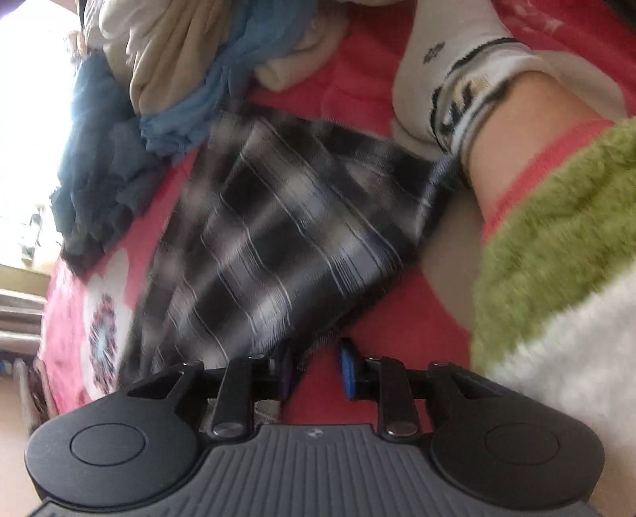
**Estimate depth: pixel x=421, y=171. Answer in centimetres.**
13.5 cm

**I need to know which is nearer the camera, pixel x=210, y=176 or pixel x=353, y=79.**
pixel x=353, y=79

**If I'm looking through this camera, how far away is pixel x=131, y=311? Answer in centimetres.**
25.6 cm

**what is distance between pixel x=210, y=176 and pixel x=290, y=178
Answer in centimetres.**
8.2 cm

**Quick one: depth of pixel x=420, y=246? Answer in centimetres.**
13.3 cm

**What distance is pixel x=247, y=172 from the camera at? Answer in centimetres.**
19.0 cm

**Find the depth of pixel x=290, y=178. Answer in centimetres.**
17.2 cm

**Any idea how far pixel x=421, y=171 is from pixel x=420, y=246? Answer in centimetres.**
3.8 cm

